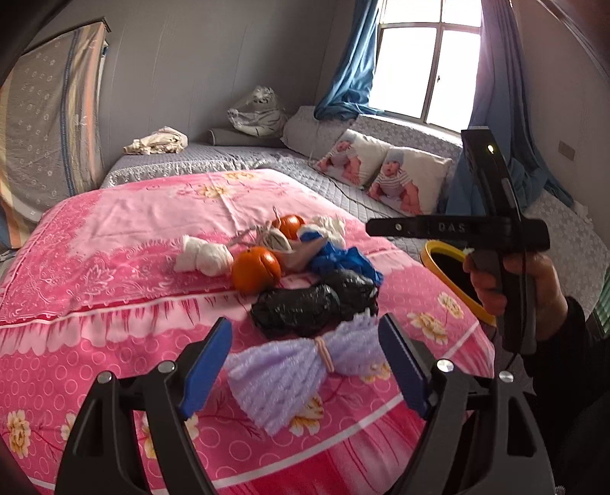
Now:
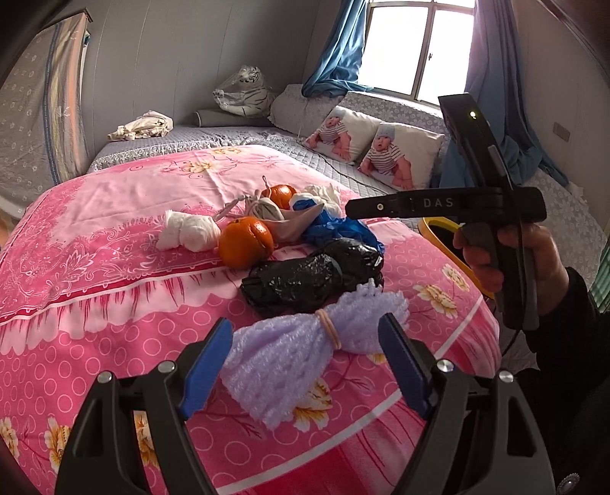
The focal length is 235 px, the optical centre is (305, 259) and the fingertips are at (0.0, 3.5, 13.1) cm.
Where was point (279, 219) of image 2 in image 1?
[287, 249]
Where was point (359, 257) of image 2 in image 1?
[356, 289]
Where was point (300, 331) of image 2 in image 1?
[300, 357]
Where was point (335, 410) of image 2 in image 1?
[326, 420]
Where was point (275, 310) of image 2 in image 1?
[280, 332]
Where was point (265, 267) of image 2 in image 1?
[273, 294]
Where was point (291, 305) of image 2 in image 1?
[294, 329]
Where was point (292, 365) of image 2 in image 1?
[291, 385]
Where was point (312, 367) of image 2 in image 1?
[308, 387]
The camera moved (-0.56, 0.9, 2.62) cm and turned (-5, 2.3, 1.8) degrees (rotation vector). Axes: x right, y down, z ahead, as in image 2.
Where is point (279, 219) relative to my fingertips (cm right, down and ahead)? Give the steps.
In image 1: (287, 249)
Lens distortion: too large to triangulate
Estimated depth ≈ 26.1 cm
Right of the camera = (x - centre x) * depth / focal length = (279 - 305) * 26.1 / 235 = -2.9 cm
Down from the camera = (y - centre y) * depth / focal length = (219 - 259) * 26.1 / 235 = -4.4 cm
Offset = (right, down, depth) - fingertips = (-2.9, -4.4, 26.1) - (0.0, 3.5, 13.1) = (-2.9, -7.9, 13.0) cm
Between the fingers? no
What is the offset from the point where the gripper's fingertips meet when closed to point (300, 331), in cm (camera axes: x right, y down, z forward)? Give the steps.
In image 1: (300, 357)
Lens distortion: small
Corrected for the turn = (300, 357) rotated by (5, -2.3, -1.8) degrees = (294, 334)
Shift in x = 294 - 300 = -6 px, too small to triangulate
Estimated depth ≈ 12.3 cm
Right of the camera = (x - centre x) * depth / focal length = (300 - 305) * 12.3 / 235 = -0.3 cm
Down from the camera = (y - centre y) * depth / focal length = (331 - 259) * 12.3 / 235 = 3.8 cm
Offset = (right, down, depth) - fingertips = (-0.3, 3.8, 12.3) - (0.0, 3.5, 13.1) = (-0.3, 0.3, -0.8) cm
Between the fingers? yes
